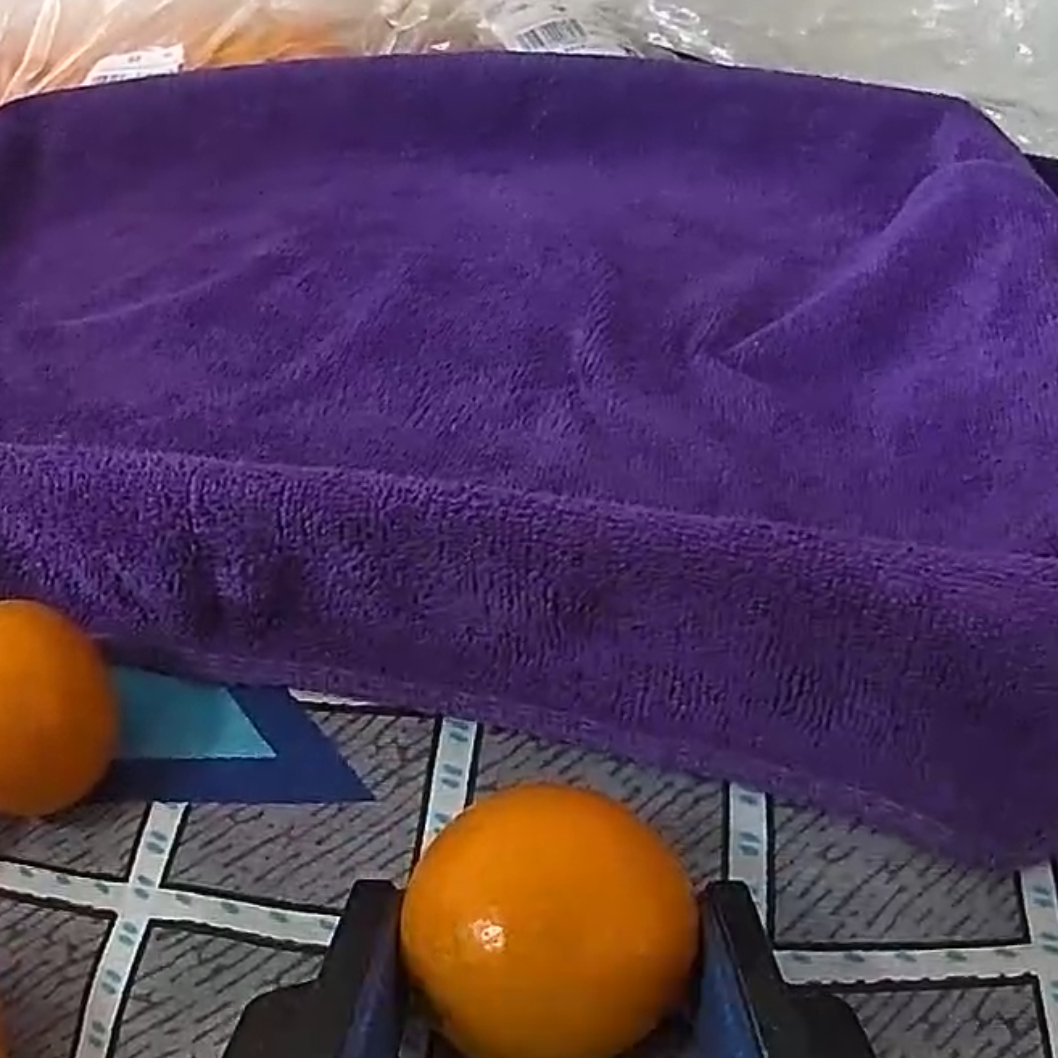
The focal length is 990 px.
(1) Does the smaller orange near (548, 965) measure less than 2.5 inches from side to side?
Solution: Yes.
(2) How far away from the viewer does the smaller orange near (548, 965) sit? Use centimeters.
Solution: 9.8
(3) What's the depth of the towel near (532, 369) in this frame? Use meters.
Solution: 0.196
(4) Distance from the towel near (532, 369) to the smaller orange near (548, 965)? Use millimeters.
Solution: 133
